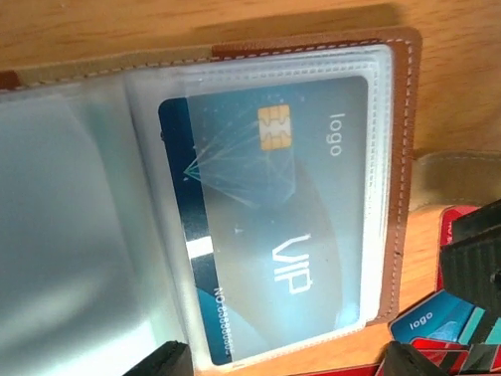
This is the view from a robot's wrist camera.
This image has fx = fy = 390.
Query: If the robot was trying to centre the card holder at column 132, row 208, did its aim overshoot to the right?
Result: yes
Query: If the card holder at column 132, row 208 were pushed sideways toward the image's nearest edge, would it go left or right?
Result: left
